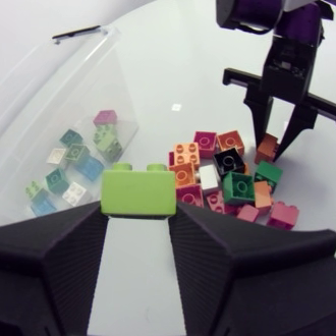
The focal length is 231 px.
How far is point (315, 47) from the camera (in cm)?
16.3
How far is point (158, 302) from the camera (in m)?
0.221
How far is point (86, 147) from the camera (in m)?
0.290
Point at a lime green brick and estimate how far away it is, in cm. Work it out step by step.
Pixel: (139, 190)
Endpoints: (101, 190), (175, 192)
Span in pixels = √((175 − 101)² + (192 − 190)²) = 74 px
True span ≈ 3.0 cm
Depth = focal length × true span / span in pixels = 231 × 3.0 / 74 = 9.4 cm
